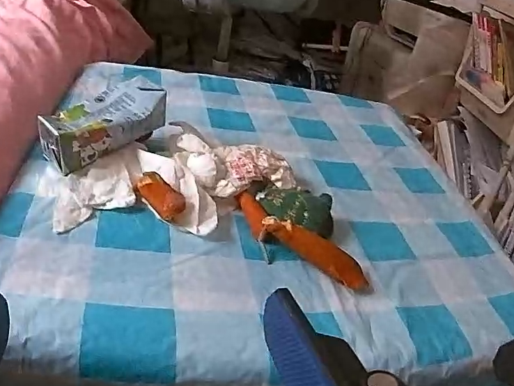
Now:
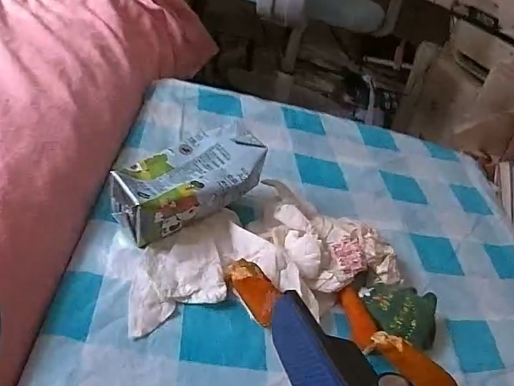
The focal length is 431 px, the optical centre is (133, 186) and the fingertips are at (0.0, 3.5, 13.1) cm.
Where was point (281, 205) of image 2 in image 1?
[183, 136]
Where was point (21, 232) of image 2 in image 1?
out of view
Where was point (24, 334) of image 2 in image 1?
out of view
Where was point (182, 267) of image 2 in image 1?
[98, 185]
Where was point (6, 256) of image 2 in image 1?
out of view
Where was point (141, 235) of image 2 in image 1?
[64, 164]
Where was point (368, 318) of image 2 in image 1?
[263, 213]
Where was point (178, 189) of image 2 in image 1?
[91, 125]
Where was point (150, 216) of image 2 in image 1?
[68, 145]
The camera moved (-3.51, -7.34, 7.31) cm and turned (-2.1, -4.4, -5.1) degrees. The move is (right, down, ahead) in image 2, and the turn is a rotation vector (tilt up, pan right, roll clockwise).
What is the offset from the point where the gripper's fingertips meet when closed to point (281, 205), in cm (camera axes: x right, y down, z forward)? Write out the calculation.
Match in image 1: (183, 136)
Lens distortion: small
Without the rotation = (183, 136) rotated by (2.1, 4.4, 5.1) degrees = (222, 125)
Shift in y = 125 - 205 = -80 px
Pixels from centre = 125 - 186 = -61 px
Depth = (focal length × move down - pixels from centre × move ahead) / shift = (431 × (-7.34) - (-61) × 7.31) / (-80) = (-3163.54 - (-445.91)) / (-80) = -2717.63 / (-80) = 34.0 cm
Right of the camera ≈ 12.1 cm
Down from the camera ≈ 1.6 cm
From the fingertips = (right, down, depth) - fingertips = (12.1, 1.6, 34.0) - (0.0, 3.5, 13.1) = (12.1, -1.9, 20.9) cm
Is that point where the fingertips would close? no
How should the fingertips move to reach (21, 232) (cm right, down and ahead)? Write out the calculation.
Match in image 1: out of view, so can't triangulate
Depth ≈ 27.3 cm
Right of the camera ≈ -7.3 cm
Down from the camera ≈ 3.0 cm
From the fingertips = (right, down, depth) - fingertips = (-7.3, 3.0, 27.3) - (0.0, 3.5, 13.1) = (-7.3, -0.5, 14.2) cm
Is that point where the fingertips would close? no
